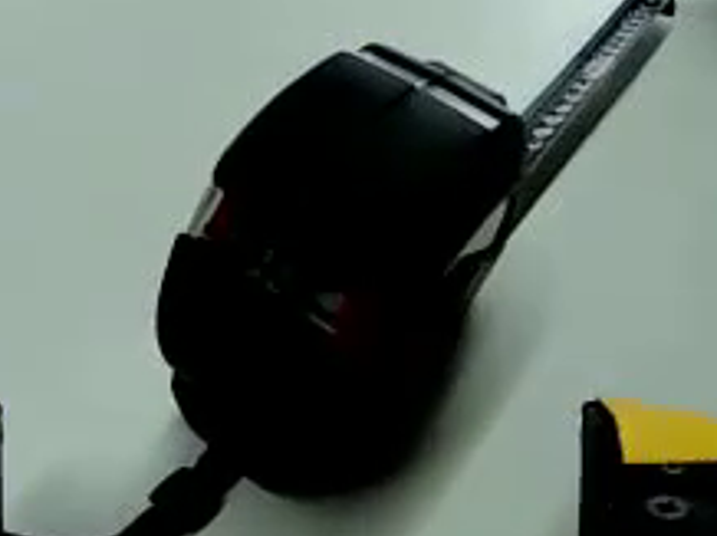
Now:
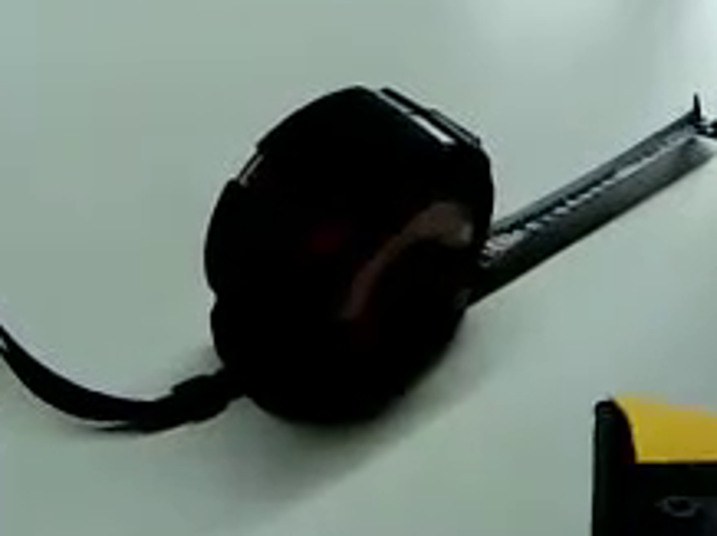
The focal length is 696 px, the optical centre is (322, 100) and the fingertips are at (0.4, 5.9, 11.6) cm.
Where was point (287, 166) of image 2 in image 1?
[263, 193]
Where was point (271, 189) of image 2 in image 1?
[243, 234]
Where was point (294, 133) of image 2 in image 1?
[264, 141]
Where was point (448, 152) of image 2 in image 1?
[492, 140]
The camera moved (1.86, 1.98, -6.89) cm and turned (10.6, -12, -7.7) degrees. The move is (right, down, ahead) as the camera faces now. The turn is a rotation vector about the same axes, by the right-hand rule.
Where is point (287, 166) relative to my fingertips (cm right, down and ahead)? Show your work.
In image 1: (263, 193)
Lens distortion: small
With the camera's turn undone = (263, 193) rotated by (-10.6, 12, 7.7) degrees = (388, 330)
Shift in y = 330 − 166 = 164 px
Pixels from centre = 330 − 100 = 230 px
Depth = (focal length × move down − pixels from centre × move ahead) / shift = (696 × 1.98 − 230 × (-6.89)) / 164 = (1378.08 − (-1584.7)) / 164 = 2962.78 / 164 = 18.1 cm
Right of the camera = (x − centre x) × depth / focal length = (287 − 322) × 18.1 / 696 = -0.9 cm
Down from the camera = (y − centre y) × depth / focal length = (166 − 100) × 18.1 / 696 = 1.7 cm
From the fingertips = (right, down, depth) − fingertips = (-0.9, 1.7, 18.1) − (0.4, 5.9, 11.6) = (-1.3, -4.2, 6.5) cm
Is that point where the fingertips would close? no
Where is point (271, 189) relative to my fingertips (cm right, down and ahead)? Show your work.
In image 1: (243, 234)
Lens distortion: small
With the camera's turn undone = (243, 234) rotated by (-10.6, 12, 7.7) degrees = (362, 371)
Shift in y = 371 − 189 = 182 px
Pixels from centre = 371 − 100 = 271 px
Depth = (focal length × move down − pixels from centre × move ahead) / shift = (696 × 1.98 − 271 × (-6.89)) / 182 = (1378.08 − (-1867.19)) / 182 = 3245.27 / 182 = 17.8 cm
Right of the camera = (x − centre x) × depth / focal length = (271 − 322) × 17.8 / 696 = -1.3 cm
Down from the camera = (y − centre y) × depth / focal length = (189 − 100) × 17.8 / 696 = 2.3 cm
From the fingertips = (right, down, depth) − fingertips = (-1.3, 2.3, 17.8) − (0.4, 5.9, 11.6) = (-1.7, -3.6, 6.2) cm
Is that point where the fingertips would close? no
